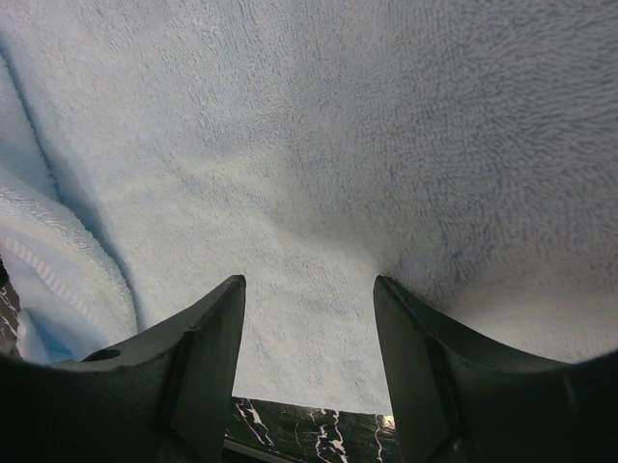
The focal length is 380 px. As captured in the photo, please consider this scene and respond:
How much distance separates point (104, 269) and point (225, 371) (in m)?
0.179

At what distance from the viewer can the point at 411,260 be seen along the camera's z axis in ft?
0.512

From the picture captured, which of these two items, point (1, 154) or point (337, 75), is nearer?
point (337, 75)

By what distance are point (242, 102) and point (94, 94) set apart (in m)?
0.090

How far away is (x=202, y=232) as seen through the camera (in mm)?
205

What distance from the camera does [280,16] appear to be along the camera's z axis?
13.2 centimetres

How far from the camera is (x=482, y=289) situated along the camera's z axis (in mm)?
150

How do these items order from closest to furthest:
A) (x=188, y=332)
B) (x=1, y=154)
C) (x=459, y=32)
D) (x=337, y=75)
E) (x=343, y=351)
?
(x=188, y=332) < (x=459, y=32) < (x=337, y=75) < (x=343, y=351) < (x=1, y=154)

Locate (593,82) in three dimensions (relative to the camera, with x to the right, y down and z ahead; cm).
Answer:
(7.8, -4.3, 10.4)

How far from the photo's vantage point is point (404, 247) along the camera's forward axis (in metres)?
0.155

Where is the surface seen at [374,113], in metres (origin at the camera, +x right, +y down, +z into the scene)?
(0.022, -0.043, 0.134)

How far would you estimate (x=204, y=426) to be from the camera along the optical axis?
0.309 feet

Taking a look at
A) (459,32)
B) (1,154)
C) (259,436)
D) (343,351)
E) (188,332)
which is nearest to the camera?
(188,332)

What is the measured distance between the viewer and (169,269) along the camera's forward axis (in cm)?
23.4

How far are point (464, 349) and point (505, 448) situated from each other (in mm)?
23

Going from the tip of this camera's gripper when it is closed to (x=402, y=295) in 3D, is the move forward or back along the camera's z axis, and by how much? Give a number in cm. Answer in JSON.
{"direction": "back", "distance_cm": 3.2}

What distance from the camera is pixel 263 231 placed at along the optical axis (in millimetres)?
185

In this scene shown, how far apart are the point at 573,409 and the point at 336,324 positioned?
0.157 meters

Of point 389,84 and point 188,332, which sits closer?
point 188,332

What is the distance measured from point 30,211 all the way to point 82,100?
93 millimetres

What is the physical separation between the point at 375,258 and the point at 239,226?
7.0 centimetres

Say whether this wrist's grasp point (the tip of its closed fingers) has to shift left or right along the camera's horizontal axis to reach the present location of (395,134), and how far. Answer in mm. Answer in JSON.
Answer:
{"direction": "right", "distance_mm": 31}

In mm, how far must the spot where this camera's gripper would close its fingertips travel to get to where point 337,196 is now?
39

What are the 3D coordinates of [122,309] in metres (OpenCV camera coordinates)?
(-0.137, 0.053, 0.271)

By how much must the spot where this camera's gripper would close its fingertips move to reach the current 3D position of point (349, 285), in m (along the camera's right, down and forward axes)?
(0.019, 0.004, 0.029)

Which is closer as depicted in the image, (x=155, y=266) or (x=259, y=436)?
(x=155, y=266)

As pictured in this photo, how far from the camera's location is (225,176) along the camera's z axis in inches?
7.02
